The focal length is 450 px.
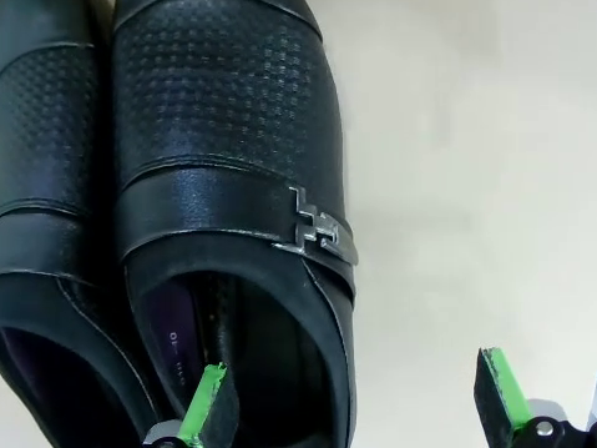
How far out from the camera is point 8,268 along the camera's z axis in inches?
5.14

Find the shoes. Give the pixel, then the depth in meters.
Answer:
[221, 162], 0.137 meters

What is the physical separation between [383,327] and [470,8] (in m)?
0.169

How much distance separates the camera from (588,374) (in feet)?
0.774

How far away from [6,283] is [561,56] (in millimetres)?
263

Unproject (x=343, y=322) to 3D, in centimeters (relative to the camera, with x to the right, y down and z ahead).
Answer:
(1.5, 3.3, 15.0)

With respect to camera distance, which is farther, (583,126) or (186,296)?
(583,126)

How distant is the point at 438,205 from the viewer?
215 millimetres

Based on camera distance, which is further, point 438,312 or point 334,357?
point 438,312

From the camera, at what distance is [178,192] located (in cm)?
12.8

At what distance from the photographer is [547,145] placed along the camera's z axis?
0.205 m

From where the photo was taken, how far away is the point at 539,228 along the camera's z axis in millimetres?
215

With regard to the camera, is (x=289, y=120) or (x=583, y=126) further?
(x=583, y=126)

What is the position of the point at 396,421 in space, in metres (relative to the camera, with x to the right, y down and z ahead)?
(0.057, 0.117, 0.246)

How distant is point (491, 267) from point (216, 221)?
15.9cm

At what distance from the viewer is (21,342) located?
0.151 metres

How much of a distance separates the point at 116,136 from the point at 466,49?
0.162 metres

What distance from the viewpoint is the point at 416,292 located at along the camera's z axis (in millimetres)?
226
